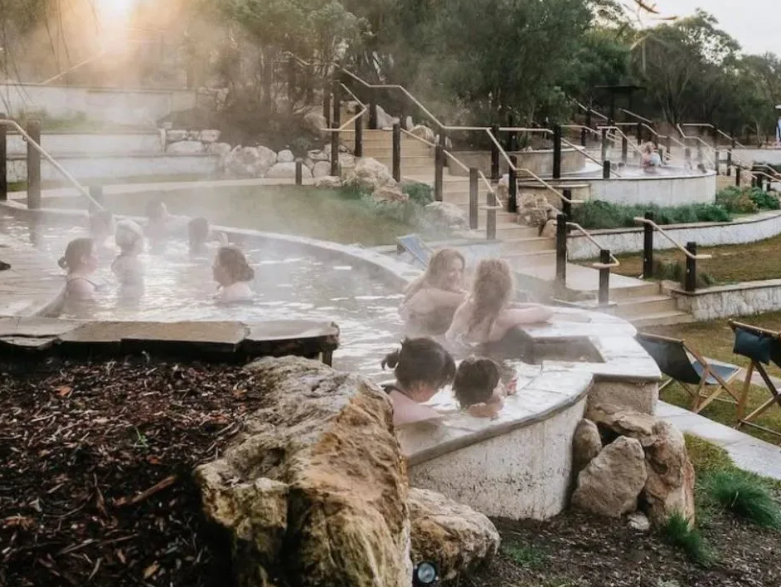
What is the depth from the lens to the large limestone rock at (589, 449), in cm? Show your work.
Edge pixels: (583, 418), (584, 467)
Real size across the view ~ 25.3 cm
Size in pixels = sqrt((584 - 583)**2 + (467 - 418)**2) = 49 px
Focal length ~ 830 px
Distance from the camera = focal length * real size / size in pixels = 830 * 25.3 / 49 = 428.6 cm
